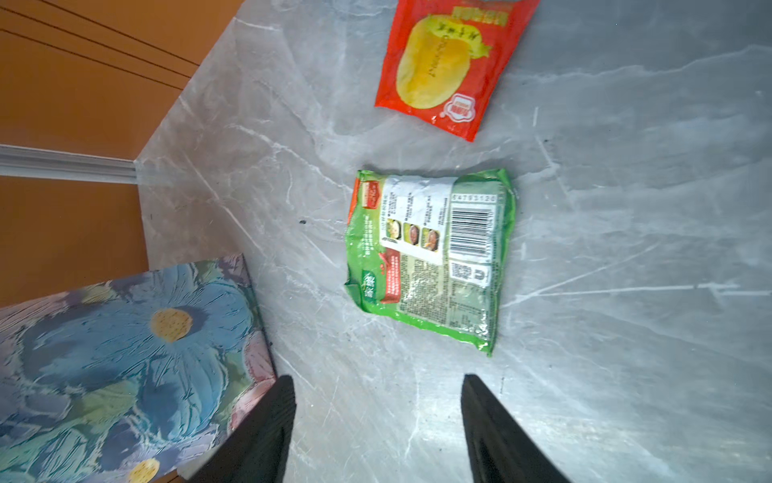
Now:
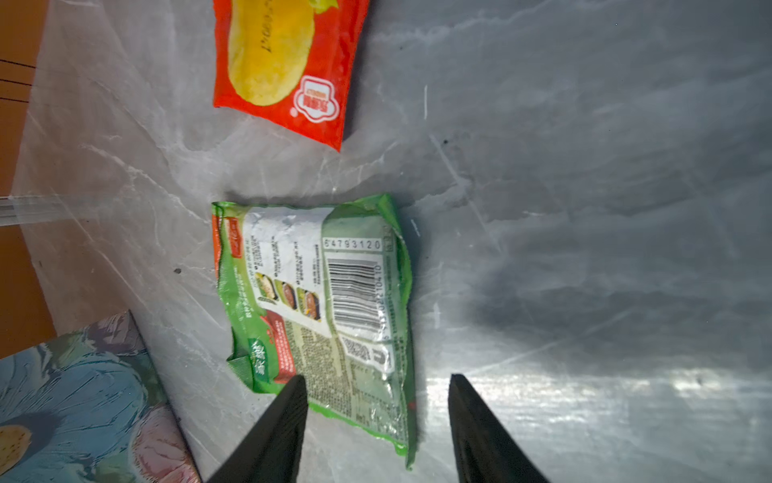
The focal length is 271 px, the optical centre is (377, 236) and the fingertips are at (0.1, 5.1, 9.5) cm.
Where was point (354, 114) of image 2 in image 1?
[483, 120]
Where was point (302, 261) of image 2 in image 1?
[432, 209]
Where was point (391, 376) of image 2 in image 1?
[485, 289]
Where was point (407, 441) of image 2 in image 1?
[490, 339]
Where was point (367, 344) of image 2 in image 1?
[472, 265]
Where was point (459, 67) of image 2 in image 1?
[562, 98]
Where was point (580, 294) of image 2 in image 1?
[625, 235]
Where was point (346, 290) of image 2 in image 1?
[462, 229]
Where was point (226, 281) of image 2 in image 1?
[354, 227]
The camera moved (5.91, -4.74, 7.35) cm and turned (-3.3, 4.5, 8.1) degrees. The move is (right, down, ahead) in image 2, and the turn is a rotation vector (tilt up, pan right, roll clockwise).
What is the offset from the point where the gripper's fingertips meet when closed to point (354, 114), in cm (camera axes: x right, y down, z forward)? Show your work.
Match in image 1: (483, 120)
Lens distortion: small
Corrected for the turn = (483, 120) rotated by (3.3, -4.5, -8.1) degrees = (443, 92)
Disparity in x = 443 - 354 = 89 px
Pixels from centre = 443 - 377 = 66 px
Depth = (focal length · move right - pixels from centre · move ahead) / disparity = (271 · 5.91 - 66 · 7.35) / 89 = (1601.61 - 485.1) / 89 = 1116.51 / 89 = 12.5 cm
Right of the camera ≈ -1.1 cm
Down from the camera ≈ -5.3 cm
From the fingertips = (right, down, depth) - fingertips = (-1.1, -5.3, 12.5) - (0.1, 5.1, 9.5) = (-1.2, -10.4, 3.0) cm
If I closed now, would that point be between the fingertips? no
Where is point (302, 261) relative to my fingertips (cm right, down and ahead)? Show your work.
Match in image 1: (432, 209)
Lens distortion: small
Corrected for the turn = (432, 209) rotated by (3.3, -4.5, -8.1) degrees = (405, 188)
Disparity in x = 405 - 302 = 103 px
Pixels from centre = 405 - 377 = 28 px
Depth = (focal length · move right - pixels from centre · move ahead) / disparity = (271 · 5.91 - 28 · 7.35) / 103 = (1601.61 - 205.8) / 103 = 1395.81 / 103 = 13.6 cm
Right of the camera = (x - centre x) · depth / focal length = (302 - 377) · 13.6 / 271 = -3.8 cm
Down from the camera = (y - centre y) · depth / focal length = (261 - 236) · 13.6 / 271 = 1.3 cm
From the fingertips = (right, down, depth) - fingertips = (-3.8, 1.3, 13.6) - (0.1, 5.1, 9.5) = (-3.9, -3.8, 4.1) cm
If I closed now, would that point be between the fingertips? no
